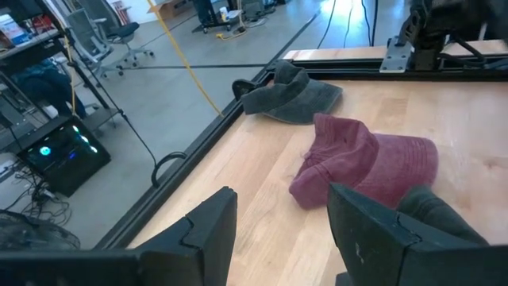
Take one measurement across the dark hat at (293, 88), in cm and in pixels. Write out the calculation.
Physical size ~ 13.2 cm
Edges: (277, 120), (304, 69)
Size in the image = sqrt((304 - 277)**2 + (120 - 69)**2) = 58 px
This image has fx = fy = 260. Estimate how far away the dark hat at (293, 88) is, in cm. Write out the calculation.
Distance from the camera = focal length * physical size / size in the image = 260 * 13.2 / 58 = 59.2 cm
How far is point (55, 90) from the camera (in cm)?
253.8
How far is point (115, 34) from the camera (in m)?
4.002
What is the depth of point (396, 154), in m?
0.353
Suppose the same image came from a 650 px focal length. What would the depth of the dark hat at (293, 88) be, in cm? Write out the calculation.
Distance from the camera = focal length * physical size / size in the image = 650 * 13.2 / 58 = 147.9 cm
